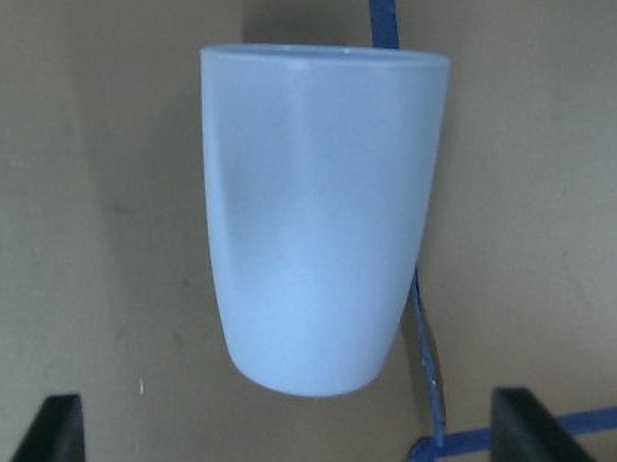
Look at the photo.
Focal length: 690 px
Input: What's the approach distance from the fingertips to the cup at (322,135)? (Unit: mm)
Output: 36 mm
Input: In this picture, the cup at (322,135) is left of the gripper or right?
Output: Right
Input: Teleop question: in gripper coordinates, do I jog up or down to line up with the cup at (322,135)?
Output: Up
